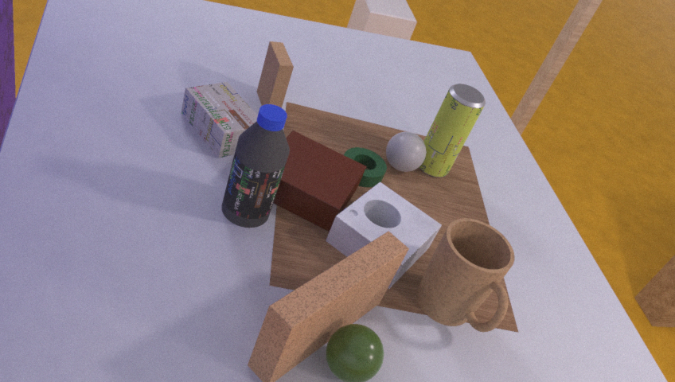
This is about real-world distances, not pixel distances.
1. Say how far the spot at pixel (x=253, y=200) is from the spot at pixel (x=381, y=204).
about 166 millimetres
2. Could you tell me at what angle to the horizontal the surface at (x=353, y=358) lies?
about 49°
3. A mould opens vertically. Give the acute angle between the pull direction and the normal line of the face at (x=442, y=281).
about 87°
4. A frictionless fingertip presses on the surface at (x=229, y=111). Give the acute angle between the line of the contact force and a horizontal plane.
about 90°
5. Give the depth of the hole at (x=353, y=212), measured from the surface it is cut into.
about 3 millimetres
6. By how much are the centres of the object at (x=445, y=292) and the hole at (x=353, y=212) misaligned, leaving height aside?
about 143 millimetres
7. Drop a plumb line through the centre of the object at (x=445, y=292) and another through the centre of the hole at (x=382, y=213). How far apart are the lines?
about 119 millimetres
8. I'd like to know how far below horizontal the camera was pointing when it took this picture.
about 39°
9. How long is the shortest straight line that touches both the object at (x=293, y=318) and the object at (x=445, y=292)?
about 45 millimetres
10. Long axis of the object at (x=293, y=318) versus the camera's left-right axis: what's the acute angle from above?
about 47°
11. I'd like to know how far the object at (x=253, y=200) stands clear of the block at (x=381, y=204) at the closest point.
about 74 millimetres
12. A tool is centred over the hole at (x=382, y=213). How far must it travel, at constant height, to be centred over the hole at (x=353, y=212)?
about 38 millimetres
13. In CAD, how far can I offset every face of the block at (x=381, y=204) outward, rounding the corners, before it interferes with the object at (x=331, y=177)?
about 5 millimetres
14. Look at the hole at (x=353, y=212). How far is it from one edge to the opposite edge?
about 11 millimetres
